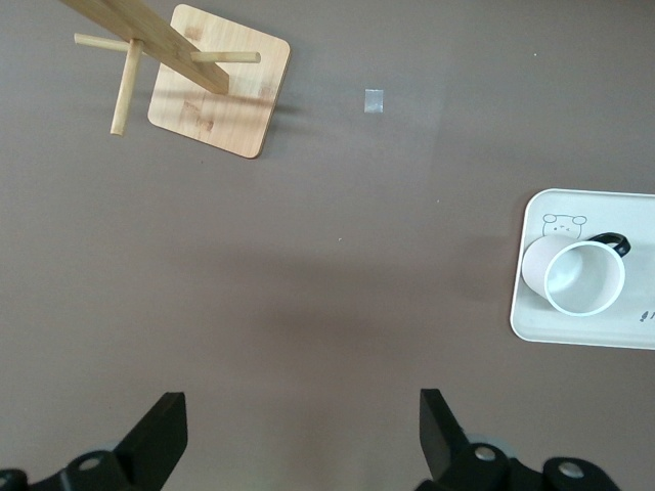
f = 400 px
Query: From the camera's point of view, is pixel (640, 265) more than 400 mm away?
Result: Yep.
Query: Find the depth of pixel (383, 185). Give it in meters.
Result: 0.55 m.
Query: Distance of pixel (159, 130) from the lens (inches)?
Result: 22 in.
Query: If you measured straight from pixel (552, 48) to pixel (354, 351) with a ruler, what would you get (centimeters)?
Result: 49 cm.
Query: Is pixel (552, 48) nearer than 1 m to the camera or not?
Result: Yep.
